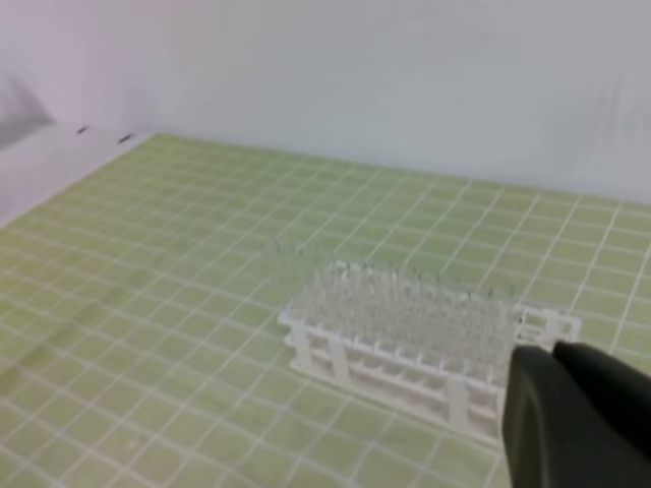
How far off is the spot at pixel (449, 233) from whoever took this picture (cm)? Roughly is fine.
75 centimeters

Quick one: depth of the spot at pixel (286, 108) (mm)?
977 millimeters

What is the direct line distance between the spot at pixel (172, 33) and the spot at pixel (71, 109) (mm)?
388 millimeters

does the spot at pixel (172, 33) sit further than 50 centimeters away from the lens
Yes

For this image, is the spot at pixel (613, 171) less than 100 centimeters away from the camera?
Yes

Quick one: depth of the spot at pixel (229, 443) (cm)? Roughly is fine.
55 centimeters

